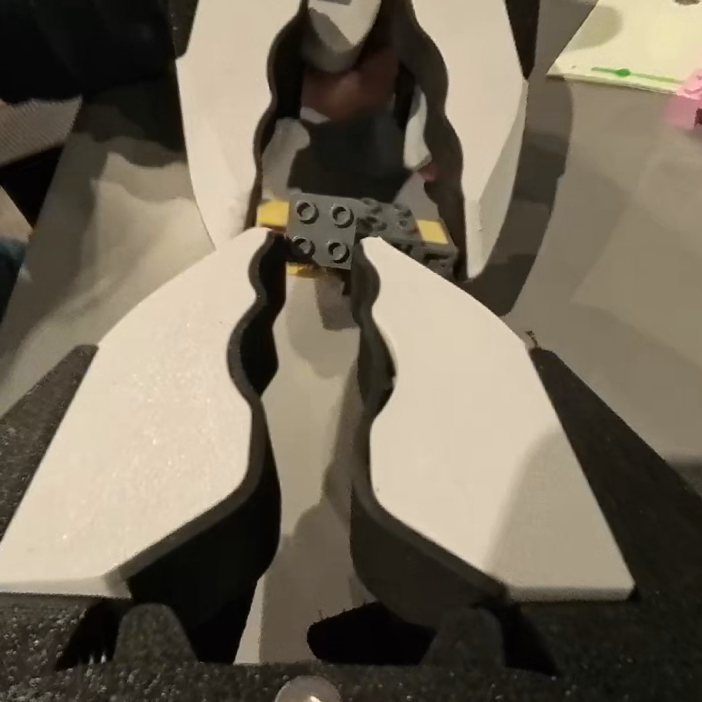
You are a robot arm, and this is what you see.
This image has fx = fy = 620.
* **the desk located at (x=697, y=317) range from camera (mm):** 181
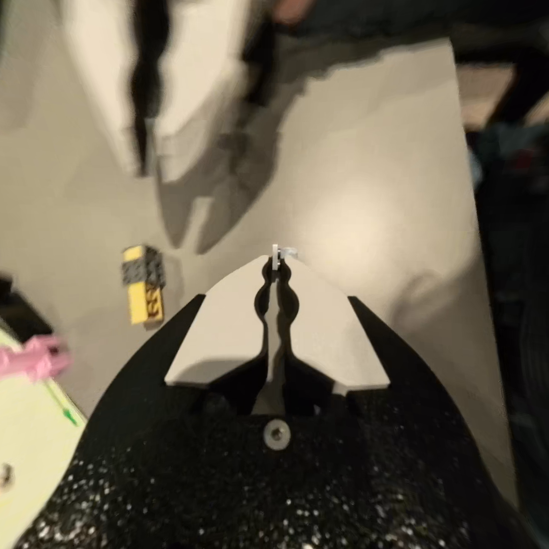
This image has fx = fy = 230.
* **point (x=319, y=35) range from camera (mm):** 185
